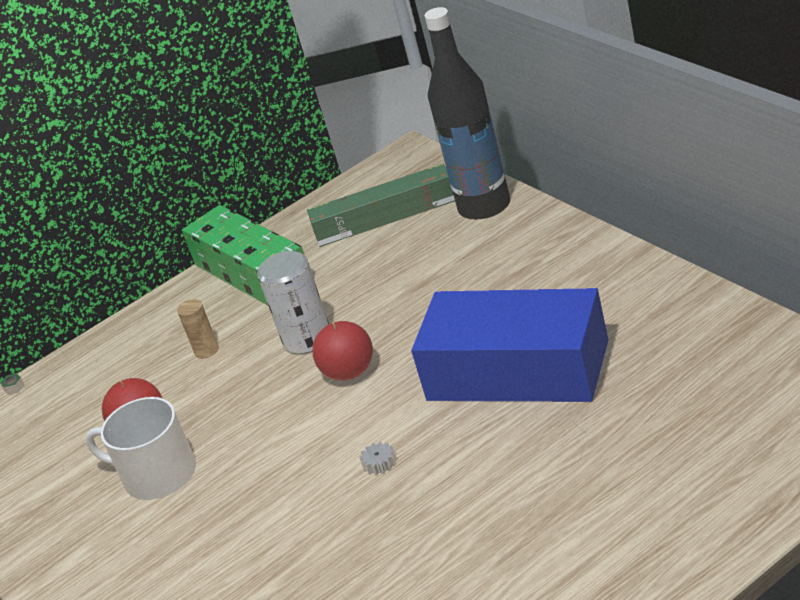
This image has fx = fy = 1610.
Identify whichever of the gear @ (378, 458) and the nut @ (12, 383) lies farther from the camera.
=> The nut
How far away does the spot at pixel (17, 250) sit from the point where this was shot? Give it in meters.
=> Roughly 2.46 metres
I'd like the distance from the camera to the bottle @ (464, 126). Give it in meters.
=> Roughly 2.13 metres
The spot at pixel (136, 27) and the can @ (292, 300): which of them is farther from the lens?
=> The spot at pixel (136, 27)
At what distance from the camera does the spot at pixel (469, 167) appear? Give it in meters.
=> Roughly 2.17 metres
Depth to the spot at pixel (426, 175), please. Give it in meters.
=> Roughly 2.26 metres
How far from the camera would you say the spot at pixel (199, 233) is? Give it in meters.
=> Roughly 2.24 metres
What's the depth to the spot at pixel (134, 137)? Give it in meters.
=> Roughly 2.51 metres
